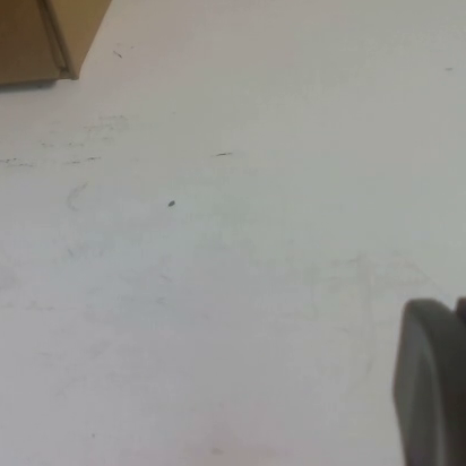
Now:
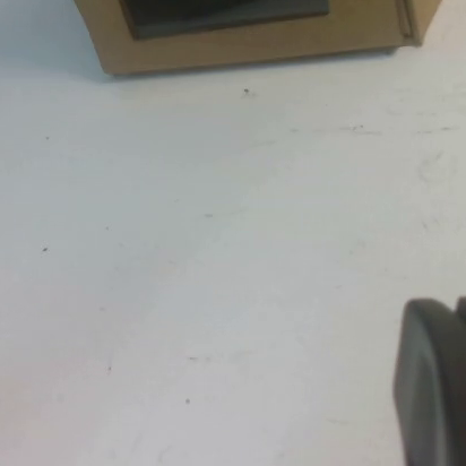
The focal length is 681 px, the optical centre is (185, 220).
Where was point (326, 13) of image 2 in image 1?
out of view
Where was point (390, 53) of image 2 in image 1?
[49, 86]
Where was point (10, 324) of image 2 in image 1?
out of view
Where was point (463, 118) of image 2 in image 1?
[109, 148]
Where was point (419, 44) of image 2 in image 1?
[75, 77]
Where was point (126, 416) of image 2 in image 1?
out of view
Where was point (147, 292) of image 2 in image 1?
out of view
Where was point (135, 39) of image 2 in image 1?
out of view
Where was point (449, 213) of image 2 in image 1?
[94, 239]
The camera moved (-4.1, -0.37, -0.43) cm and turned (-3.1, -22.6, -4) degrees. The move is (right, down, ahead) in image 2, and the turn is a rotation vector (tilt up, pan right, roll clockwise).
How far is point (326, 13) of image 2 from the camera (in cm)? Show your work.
In image 1: out of view, so can't triangulate
Estimated depth ≈ 47.9 cm
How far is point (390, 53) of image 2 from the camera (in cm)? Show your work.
In image 1: (49, 86)
Lens distortion: small
Corrected for the turn = (49, 86) rotated by (3.1, 22.6, 4) degrees = (332, 47)
Parallax in x = 332 - 390 = -58 px
Pixels from centre = 332 - 185 = 147 px
Depth = (focal length * move right - pixels from centre * move ahead) / parallax = (681 * (-4.1) - 147 * (-0.43)) / (-58) = (-2792.1 - (-63.21)) / (-58) = -2728.89 / (-58) = 47.0 cm
